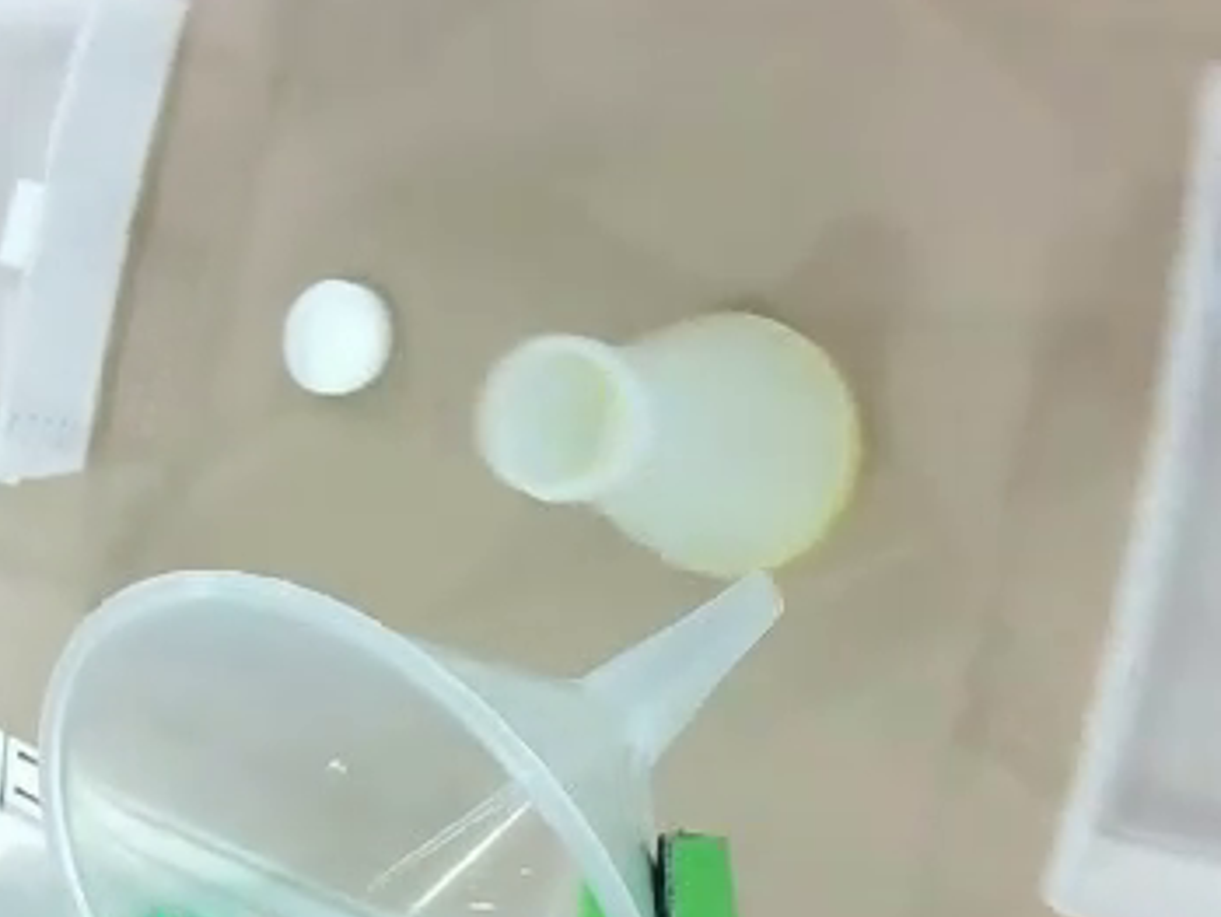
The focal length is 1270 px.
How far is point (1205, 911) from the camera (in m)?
0.39
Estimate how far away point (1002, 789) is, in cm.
47.3
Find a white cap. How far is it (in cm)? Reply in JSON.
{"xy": [337, 323], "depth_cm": 58.0}
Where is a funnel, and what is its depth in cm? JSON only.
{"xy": [330, 831], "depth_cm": 17.0}
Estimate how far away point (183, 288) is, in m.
0.63
